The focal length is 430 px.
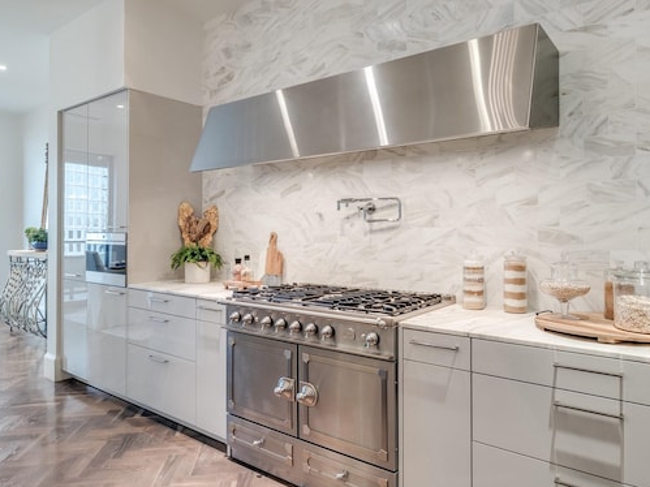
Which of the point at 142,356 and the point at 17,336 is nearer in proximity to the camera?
the point at 142,356

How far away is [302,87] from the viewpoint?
8.80 ft

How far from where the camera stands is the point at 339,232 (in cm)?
297

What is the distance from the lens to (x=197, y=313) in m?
2.87

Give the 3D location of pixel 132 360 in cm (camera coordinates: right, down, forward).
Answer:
(-146, 88, 335)

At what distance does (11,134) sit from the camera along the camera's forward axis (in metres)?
6.93

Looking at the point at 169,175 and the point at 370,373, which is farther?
the point at 169,175

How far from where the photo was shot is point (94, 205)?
3702 mm

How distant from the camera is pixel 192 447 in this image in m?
2.81

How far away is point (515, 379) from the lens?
164 cm

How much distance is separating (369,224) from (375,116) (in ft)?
2.45

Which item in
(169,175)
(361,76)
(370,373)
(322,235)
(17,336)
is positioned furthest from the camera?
(17,336)

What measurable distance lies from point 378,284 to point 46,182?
555 centimetres

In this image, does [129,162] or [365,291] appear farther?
[129,162]

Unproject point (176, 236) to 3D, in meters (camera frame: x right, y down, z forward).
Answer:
(-1.26, -0.06, 3.72)

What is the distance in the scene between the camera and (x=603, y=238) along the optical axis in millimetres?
1980

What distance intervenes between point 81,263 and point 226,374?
201 cm

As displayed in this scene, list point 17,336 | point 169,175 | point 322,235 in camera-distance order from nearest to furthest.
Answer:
point 322,235
point 169,175
point 17,336

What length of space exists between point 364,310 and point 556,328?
0.84 meters

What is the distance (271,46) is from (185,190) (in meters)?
1.40

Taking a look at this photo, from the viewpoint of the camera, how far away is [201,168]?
3.28m

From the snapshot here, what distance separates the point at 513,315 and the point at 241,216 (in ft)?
7.49

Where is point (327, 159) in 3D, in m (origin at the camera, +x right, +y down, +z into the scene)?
(0.02, -0.60, 3.04)
